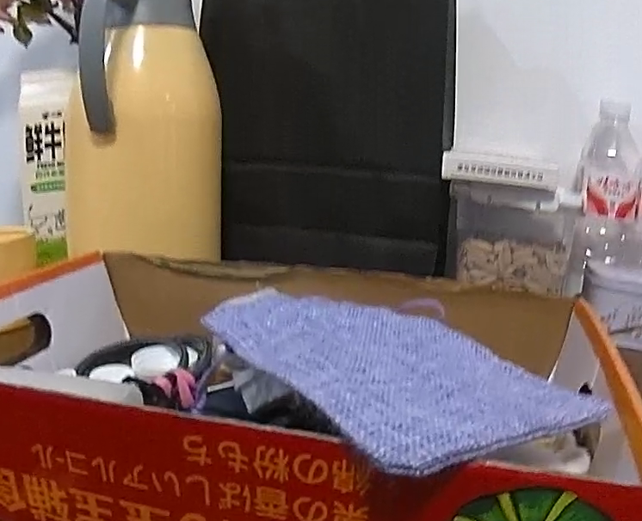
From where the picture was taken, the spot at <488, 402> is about 0.189m away.
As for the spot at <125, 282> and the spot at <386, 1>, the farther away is the spot at <386, 1>.
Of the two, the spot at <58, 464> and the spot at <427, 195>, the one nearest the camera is the spot at <58, 464>.
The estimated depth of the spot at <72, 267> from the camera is 0.405m.
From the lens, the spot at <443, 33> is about 0.543m away.
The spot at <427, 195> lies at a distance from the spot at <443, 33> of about 0.150m.
